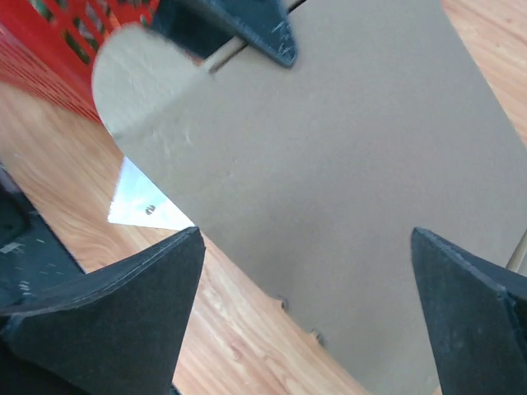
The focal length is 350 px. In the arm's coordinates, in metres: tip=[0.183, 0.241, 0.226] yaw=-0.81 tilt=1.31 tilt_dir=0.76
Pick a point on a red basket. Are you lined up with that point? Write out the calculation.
Red basket: at (32, 40)
Going straight down, the gripper lands at: (302, 275)
Error right in the image: about -0.205 m
Error up in the image: about 0.173 m
Image right, in the arm's axes = (cos(yaw), sin(yaw)) = (cos(-0.81), sin(-0.81)) = (0.689, -0.724)
Image up, in the arm's axes = (-sin(yaw), cos(yaw)) = (0.724, 0.689)
Move = error right * image right + error up * image up = -0.205 * (0.689, -0.724) + 0.173 * (0.724, 0.689) = (-0.016, 0.268) m
Goal = tip + move = (0.183, 0.241) + (-0.016, 0.268) = (0.167, 0.509) m
Length of the move = sqrt((-0.016)^2 + 0.268^2) = 0.268 m
Lined up (within 0.02 m)? 0.268 >= 0.02, so no
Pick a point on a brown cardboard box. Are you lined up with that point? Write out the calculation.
Brown cardboard box: at (345, 150)
Going straight down, the gripper lands at: (302, 275)
Error right in the image: about 0.029 m
Error up in the image: about 0.072 m
Image right, in the arm's axes = (cos(yaw), sin(yaw)) = (cos(-0.81), sin(-0.81)) = (0.689, -0.724)
Image up, in the arm's axes = (-sin(yaw), cos(yaw)) = (0.724, 0.689)
Move = error right * image right + error up * image up = 0.029 * (0.689, -0.724) + 0.072 * (0.724, 0.689) = (0.072, 0.029) m
Goal = tip + move = (0.183, 0.241) + (0.072, 0.029) = (0.255, 0.270) m
Length of the move = sqrt(0.072^2 + 0.029^2) = 0.078 m
Lined up (within 0.02 m)? 0.078 >= 0.02, so no
